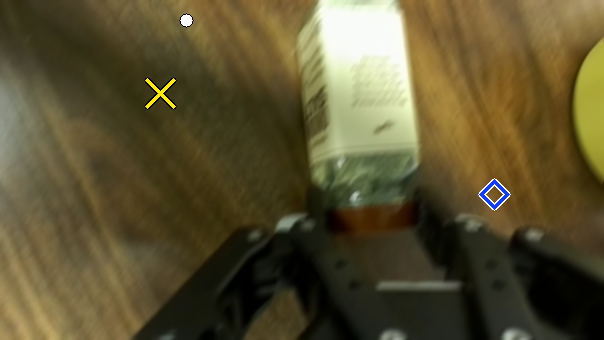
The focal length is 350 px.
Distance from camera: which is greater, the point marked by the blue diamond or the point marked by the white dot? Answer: the point marked by the blue diamond
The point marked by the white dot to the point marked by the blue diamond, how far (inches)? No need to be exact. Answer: 8 inches
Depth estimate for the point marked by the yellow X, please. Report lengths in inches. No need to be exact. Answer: 7 inches
